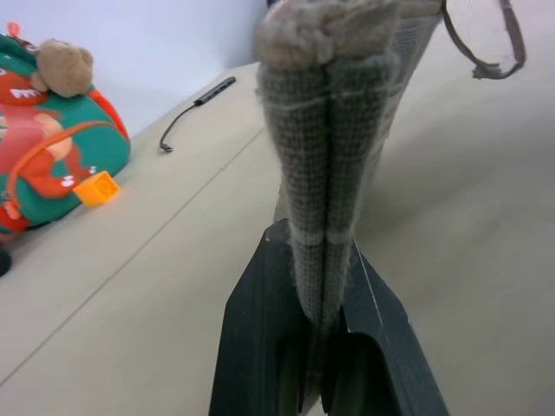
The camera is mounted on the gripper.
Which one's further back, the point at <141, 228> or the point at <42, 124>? the point at <42, 124>
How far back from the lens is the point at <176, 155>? 46.0 cm
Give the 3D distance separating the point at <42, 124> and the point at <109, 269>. 29.9 cm
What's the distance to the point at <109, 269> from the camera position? 28.7 cm
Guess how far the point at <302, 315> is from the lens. 6.1 cm
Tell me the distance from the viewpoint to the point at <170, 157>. 46.4 cm
